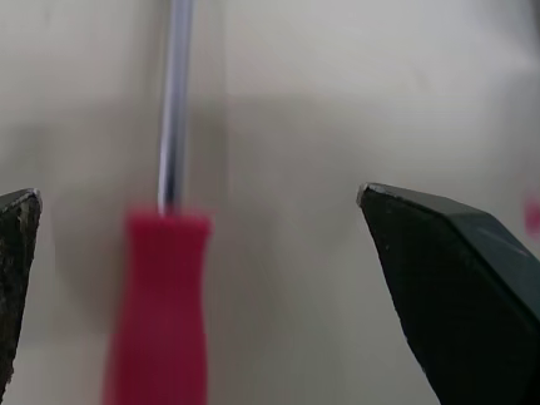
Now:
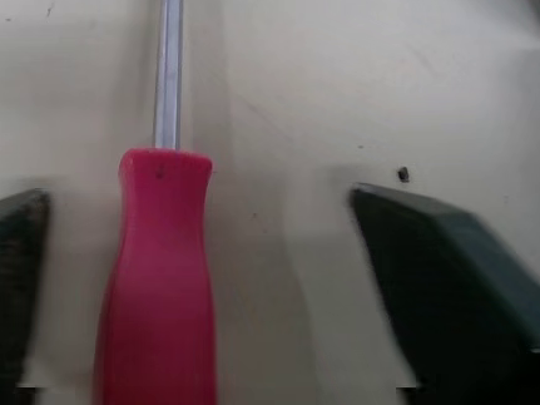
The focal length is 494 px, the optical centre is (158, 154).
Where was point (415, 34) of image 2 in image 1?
[419, 49]
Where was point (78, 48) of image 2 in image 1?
[80, 55]
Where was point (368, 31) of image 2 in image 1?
[375, 44]
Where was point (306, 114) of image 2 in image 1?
[304, 137]
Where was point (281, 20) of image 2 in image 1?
[289, 27]
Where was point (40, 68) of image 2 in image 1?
[42, 79]
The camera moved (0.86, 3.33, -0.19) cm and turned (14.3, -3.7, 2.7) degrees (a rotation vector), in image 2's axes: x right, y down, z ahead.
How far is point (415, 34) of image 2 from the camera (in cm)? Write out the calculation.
In image 1: (419, 49)
Lens distortion: small
Corrected for the turn = (419, 49) rotated by (-14.3, 3.7, -2.7) degrees = (452, 159)
Disparity in y = 159 - 34 = 125 px
Pixels from centre = 159 - 154 = 5 px
Depth = (focal length · move down - pixels from centre · move ahead) / disparity = (494 · 3.33 - 5 · (-0.19)) / 125 = (1645.02 - (-0.95)) / 125 = 1645.97 / 125 = 13.2 cm
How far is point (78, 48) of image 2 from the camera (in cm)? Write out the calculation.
In image 1: (80, 55)
Lens distortion: small
Corrected for the turn = (80, 55) rotated by (-14.3, 3.7, -2.7) degrees = (112, 183)
Disparity in y = 183 - 48 = 135 px
Pixels from centre = 183 - 154 = 29 px
Depth = (focal length · move down - pixels from centre · move ahead) / disparity = (494 · 3.33 - 29 · (-0.19)) / 135 = (1645.02 - (-5.51)) / 135 = 1650.53 / 135 = 12.2 cm
